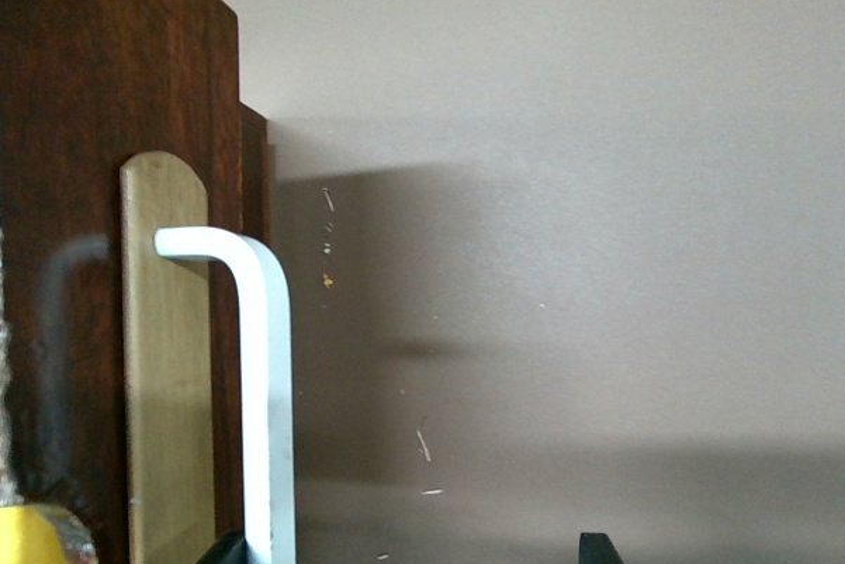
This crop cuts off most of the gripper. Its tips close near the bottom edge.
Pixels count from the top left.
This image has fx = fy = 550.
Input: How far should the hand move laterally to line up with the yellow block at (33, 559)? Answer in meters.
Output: Left 0.086 meters.
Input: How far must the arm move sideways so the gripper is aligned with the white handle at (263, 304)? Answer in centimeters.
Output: Left 3.9 centimeters.
